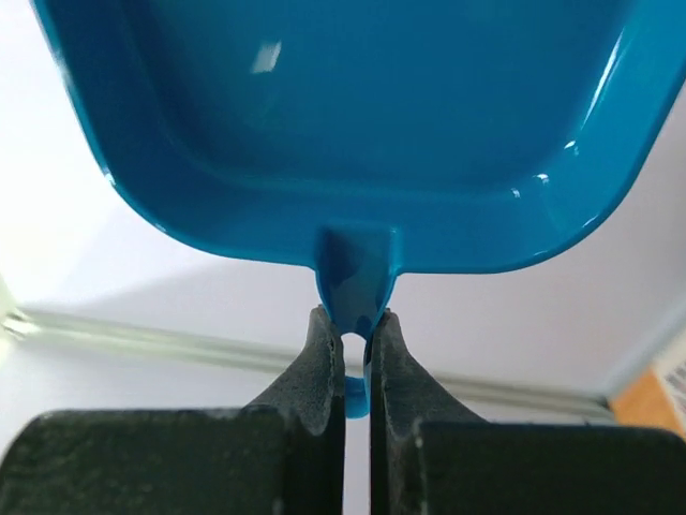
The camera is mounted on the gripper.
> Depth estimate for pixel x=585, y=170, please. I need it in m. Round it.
0.11
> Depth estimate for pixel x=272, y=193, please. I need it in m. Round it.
0.12
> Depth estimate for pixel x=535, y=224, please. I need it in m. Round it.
0.11
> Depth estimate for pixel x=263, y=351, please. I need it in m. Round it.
0.73
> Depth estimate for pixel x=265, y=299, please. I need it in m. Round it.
0.66
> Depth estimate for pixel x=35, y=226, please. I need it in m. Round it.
0.61
